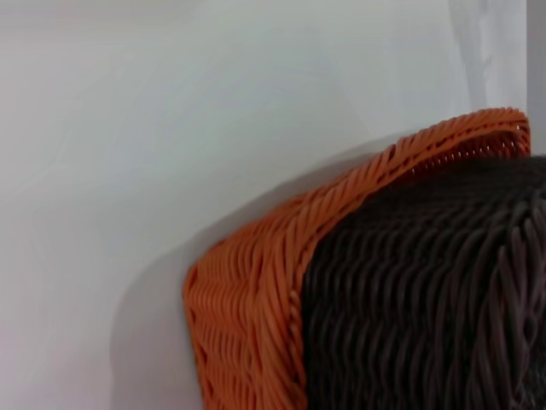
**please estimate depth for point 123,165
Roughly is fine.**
9 in from the camera.

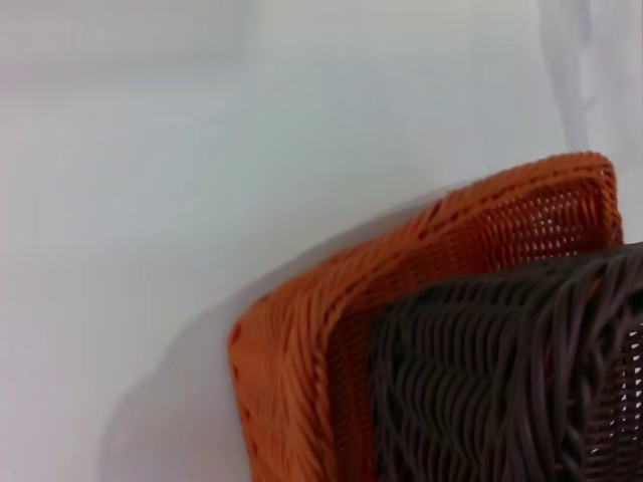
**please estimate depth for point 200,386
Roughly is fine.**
12 in from the camera.

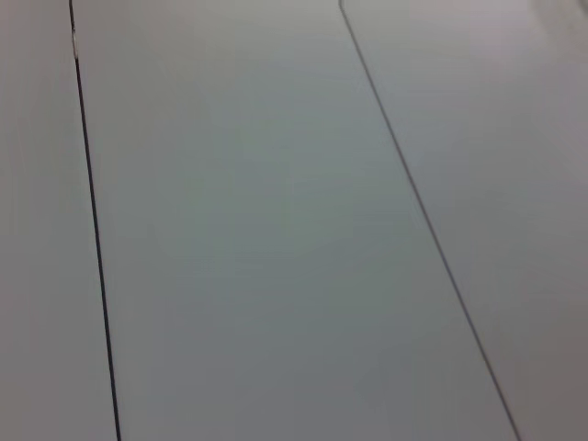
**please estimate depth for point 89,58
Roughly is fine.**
27 in from the camera.

